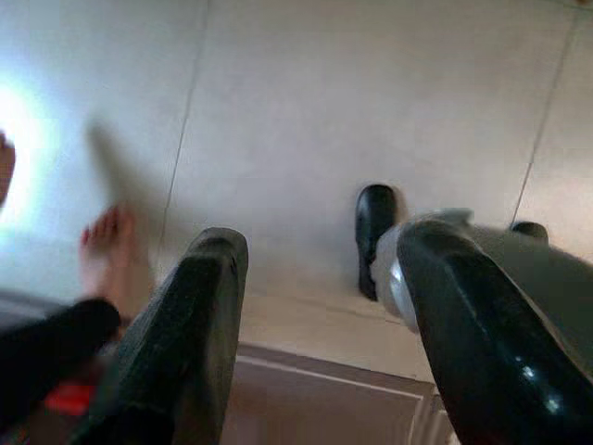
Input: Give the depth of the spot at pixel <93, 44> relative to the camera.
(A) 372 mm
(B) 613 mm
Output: B
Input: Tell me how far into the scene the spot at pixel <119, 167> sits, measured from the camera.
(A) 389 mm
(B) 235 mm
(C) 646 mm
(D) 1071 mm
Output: C
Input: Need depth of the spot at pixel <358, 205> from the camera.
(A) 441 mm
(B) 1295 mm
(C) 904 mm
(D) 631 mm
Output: D
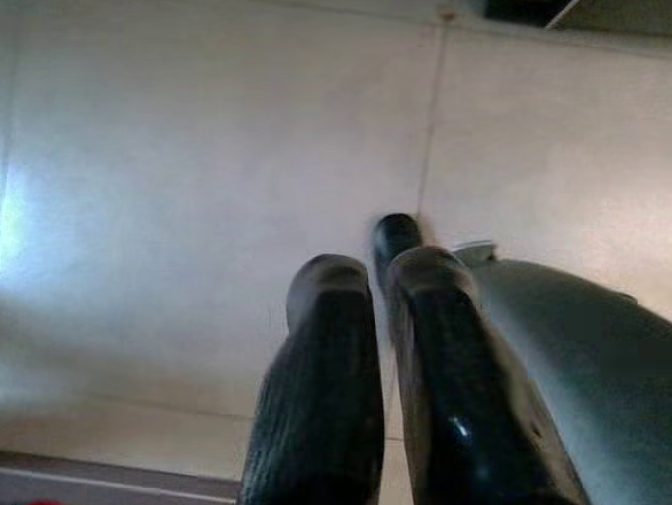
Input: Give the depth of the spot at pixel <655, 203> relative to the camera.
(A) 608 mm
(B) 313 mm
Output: A
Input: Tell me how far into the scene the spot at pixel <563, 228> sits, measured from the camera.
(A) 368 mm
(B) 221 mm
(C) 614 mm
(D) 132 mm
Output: C
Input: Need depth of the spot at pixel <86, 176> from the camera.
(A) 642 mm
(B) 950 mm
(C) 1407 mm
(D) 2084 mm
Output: A
